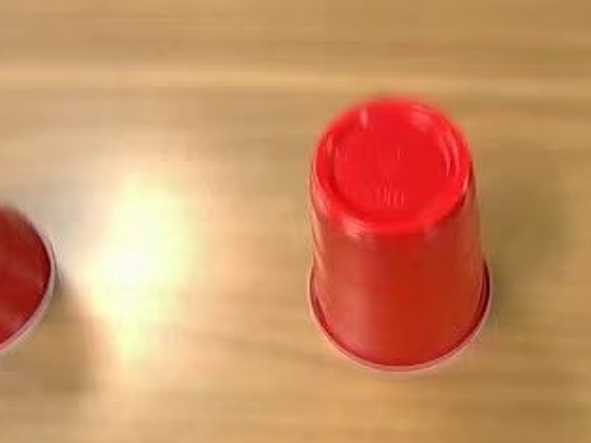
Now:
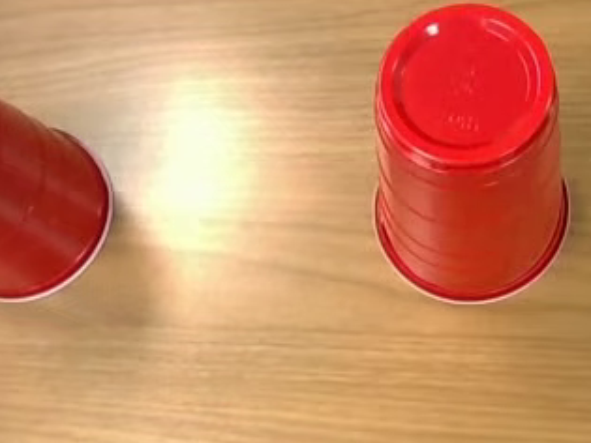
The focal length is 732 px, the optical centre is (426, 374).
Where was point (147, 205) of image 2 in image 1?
[88, 278]
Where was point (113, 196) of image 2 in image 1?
[55, 268]
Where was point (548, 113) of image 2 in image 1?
[466, 191]
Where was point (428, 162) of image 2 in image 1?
[359, 232]
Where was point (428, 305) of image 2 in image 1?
[360, 373]
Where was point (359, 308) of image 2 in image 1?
[293, 377]
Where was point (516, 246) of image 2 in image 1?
[441, 316]
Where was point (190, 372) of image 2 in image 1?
[123, 438]
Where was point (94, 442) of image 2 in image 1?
out of view
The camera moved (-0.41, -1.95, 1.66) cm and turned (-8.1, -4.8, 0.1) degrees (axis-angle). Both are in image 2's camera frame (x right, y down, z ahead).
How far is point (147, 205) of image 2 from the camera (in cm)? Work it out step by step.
Same point in image 1: (88, 278)
Lens distortion: small
Without the rotation = (88, 278) rotated by (8.1, 4.8, -0.1) degrees = (151, 176)
Parallax in y = 176 - 205 = -29 px
Pixels from centre = 176 - 374 = -198 px
Depth = (focal length * move down - pixels from centre * move ahead) / parallax = (732 * (-1.95) - (-198) * 1.66) / (-29) = (-1427.4 - (-328.68)) / (-29) = -1098.72 / (-29) = 37.9 cm
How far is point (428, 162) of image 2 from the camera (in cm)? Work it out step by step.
Same point in image 1: (359, 232)
Lens distortion: small
Without the rotation = (359, 232) rotated by (8.1, 4.8, -0.1) degrees = (419, 122)
Parallax in y = 122 - 162 = -40 px
Pixels from centre = 122 - 374 = -252 px
Depth = (focal length * move down - pixels from centre * move ahead) / parallax = (732 * (-1.95) - (-252) * 1.66) / (-40) = (-1427.4 - (-418.32)) / (-40) = -1009.08 / (-40) = 25.2 cm
